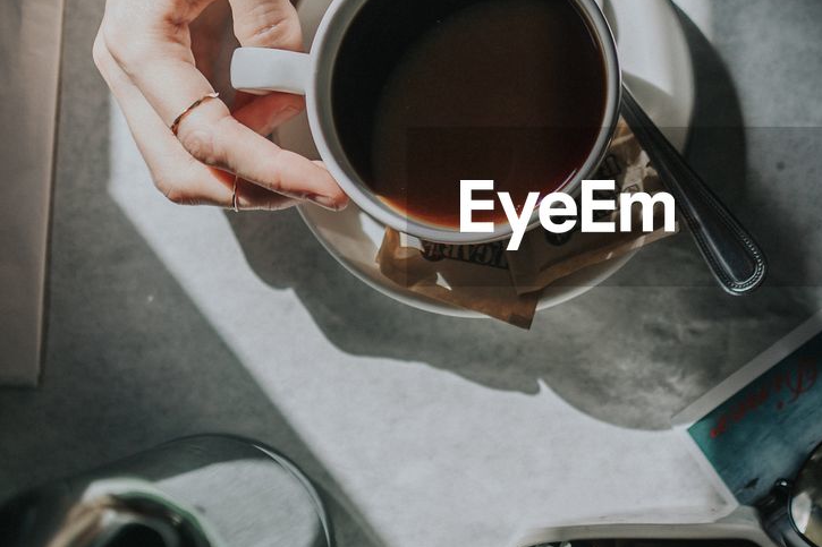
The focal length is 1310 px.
**how far away is the sugar packet on saucer at [535, 254] from the camera in this shot
Measure in cm. Just the number.**
43.0

**i need the depth for the white coffee cup at [347, 10]
Measure in cm. Just the number.**
38.8

**Camera distance of the white saucer at [623, 10]? Measure in cm. Just the number.**
43.7

